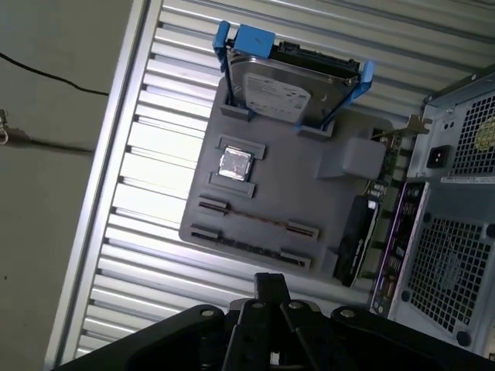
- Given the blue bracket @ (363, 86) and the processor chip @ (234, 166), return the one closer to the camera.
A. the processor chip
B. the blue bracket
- B.
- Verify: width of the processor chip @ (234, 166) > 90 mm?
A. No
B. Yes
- A.
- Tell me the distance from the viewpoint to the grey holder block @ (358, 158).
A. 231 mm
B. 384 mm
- A.
